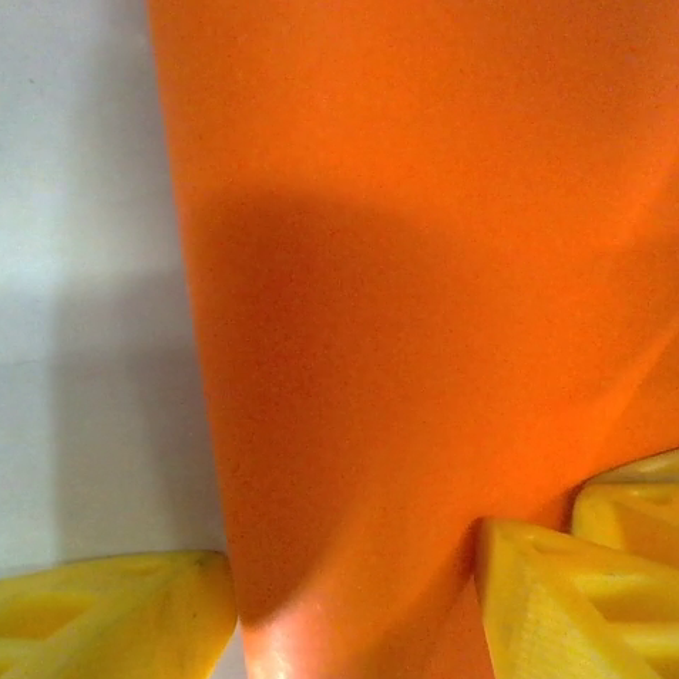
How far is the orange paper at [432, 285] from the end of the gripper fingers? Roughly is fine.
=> Around 5 centimetres to the orange paper at [432, 285].
